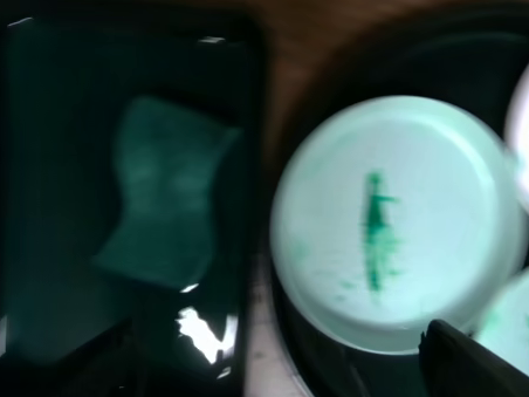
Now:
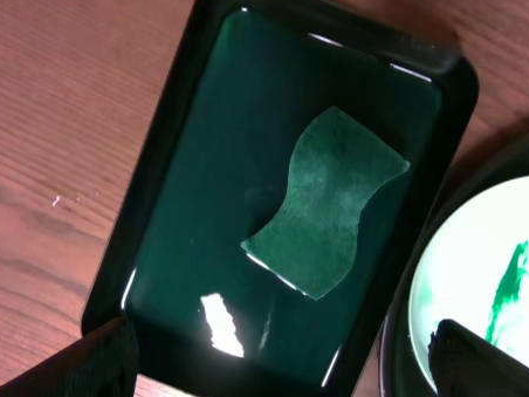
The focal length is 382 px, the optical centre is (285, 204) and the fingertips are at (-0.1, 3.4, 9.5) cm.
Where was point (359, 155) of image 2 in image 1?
[180, 135]
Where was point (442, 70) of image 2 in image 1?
[227, 31]
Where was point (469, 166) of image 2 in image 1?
[301, 113]
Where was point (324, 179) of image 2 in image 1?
[153, 171]
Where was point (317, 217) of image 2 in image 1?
[160, 210]
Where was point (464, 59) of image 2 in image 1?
[248, 16]
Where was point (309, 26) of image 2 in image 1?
[95, 19]
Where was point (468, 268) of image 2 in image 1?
[329, 212]
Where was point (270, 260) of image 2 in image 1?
[128, 265]
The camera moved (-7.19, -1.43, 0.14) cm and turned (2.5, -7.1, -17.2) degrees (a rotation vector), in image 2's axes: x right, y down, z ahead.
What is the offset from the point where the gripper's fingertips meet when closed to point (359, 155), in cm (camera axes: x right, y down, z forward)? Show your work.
In image 1: (180, 135)
Lens distortion: small
Corrected for the turn = (180, 135) rotated by (-2.5, 7.1, 17.2) degrees = (251, 133)
Parallax in x = 251 - 359 = -108 px
Pixels from centre = 251 - 285 = -34 px
Depth = (focal length * move right - pixels from centre * move ahead) / parallax = (382 * (-7.19) - (-34) * 0.14) / (-108) = (-2746.58 - (-4.76)) / (-108) = -2741.82 / (-108) = 25.4 cm
Right of the camera = (x - centre x) * depth / focal length = (359 - 285) * 25.4 / 382 = 4.9 cm
Down from the camera = (y - centre y) * depth / focal length = (155 - 204) * 25.4 / 382 = -3.3 cm
Offset = (right, down, depth) - fingertips = (4.9, -3.3, 25.4) - (-0.1, 3.4, 9.5) = (5.0, -6.7, 15.9) cm
If I closed now, would that point be between the fingertips? no
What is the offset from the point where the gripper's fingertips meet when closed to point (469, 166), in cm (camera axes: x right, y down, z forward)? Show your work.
In image 1: (301, 113)
Lens distortion: small
Corrected for the turn = (301, 113) rotated by (-2.5, 7.1, 17.2) degrees = (372, 145)
Parallax in x = 372 - 469 = -97 px
Pixels from centre = 372 - 285 = 87 px
Depth = (focal length * move right - pixels from centre * move ahead) / parallax = (382 * (-7.19) - 87 * 0.14) / (-97) = (-2746.58 - 12.18) / (-97) = -2758.76 / (-97) = 28.4 cm
Right of the camera ≈ 13.9 cm
Down from the camera ≈ -2.8 cm
Offset = (right, down, depth) - fingertips = (13.9, -2.8, 28.4) - (-0.1, 3.4, 9.5) = (14.0, -6.2, 18.9) cm
If I closed now, would that point be between the fingertips? no
